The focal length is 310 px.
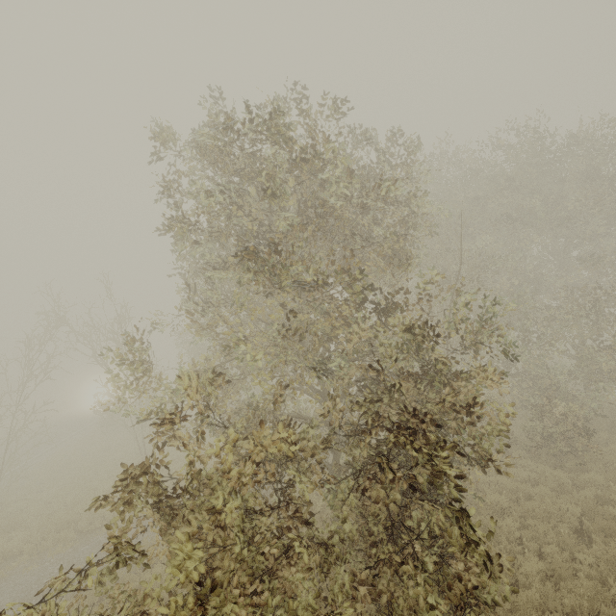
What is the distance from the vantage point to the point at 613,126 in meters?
13.2

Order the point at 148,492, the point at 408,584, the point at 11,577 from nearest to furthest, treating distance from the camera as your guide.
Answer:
the point at 408,584
the point at 148,492
the point at 11,577

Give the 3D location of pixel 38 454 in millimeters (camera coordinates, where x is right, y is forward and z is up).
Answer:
(-20048, 22953, -10939)

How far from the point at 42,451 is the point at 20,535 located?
1451cm

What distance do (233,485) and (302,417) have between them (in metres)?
5.50

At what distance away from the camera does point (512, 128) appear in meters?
14.9

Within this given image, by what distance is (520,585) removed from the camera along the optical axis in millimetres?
7293

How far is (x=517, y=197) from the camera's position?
14648 millimetres

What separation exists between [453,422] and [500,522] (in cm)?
656

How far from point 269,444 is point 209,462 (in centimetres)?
1482

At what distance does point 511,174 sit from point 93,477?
27.7 metres

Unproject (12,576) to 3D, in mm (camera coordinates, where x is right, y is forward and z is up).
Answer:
(-10075, 10484, -9125)

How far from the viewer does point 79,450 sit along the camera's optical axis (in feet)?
74.7

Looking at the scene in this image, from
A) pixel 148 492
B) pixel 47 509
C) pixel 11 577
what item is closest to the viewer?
pixel 148 492

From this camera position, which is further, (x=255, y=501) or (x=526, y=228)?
(x=526, y=228)

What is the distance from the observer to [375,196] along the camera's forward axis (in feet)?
27.8

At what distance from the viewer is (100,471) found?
17.4m

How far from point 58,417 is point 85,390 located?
24659 millimetres

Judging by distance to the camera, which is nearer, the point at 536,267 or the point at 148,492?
the point at 148,492

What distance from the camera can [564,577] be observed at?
23.5ft

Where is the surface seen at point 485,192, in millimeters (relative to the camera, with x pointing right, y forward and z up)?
(9342, 16203, 6101)

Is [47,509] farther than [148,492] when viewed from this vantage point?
Yes

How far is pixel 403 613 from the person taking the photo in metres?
4.75
